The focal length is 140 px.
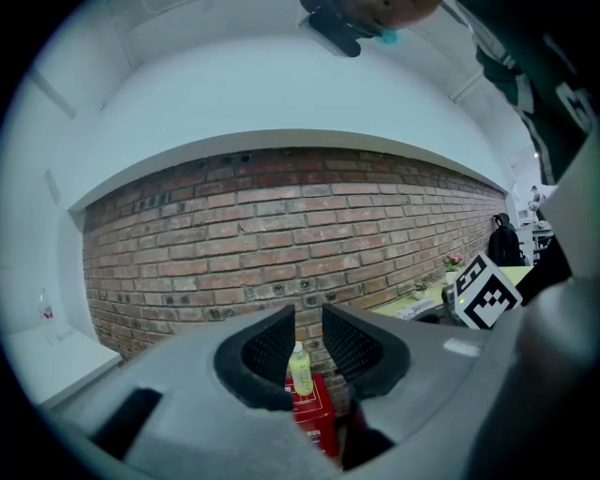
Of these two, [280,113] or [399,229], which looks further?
[399,229]

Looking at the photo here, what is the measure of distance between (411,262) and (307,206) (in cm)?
54.3

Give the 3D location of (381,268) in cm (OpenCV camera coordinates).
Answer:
(31.9, 12.6, 53.5)

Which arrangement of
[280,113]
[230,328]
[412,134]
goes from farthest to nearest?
1. [412,134]
2. [280,113]
3. [230,328]

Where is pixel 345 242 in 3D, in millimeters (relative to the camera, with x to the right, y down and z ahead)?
(159, 16, 524)

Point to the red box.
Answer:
[310,412]

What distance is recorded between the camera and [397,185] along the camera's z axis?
0.605m

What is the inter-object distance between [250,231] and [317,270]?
27.3cm

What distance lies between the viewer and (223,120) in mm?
359

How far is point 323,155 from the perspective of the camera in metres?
0.557

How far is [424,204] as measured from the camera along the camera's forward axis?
0.623 meters

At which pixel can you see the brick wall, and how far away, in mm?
(308,225), 510 mm

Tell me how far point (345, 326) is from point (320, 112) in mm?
619

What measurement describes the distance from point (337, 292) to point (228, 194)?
54.6 centimetres

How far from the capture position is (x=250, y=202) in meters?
0.490

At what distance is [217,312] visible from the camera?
42.2cm

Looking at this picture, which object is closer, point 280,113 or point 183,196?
point 280,113

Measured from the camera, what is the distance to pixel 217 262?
1.460 ft

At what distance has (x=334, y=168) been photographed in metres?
0.557
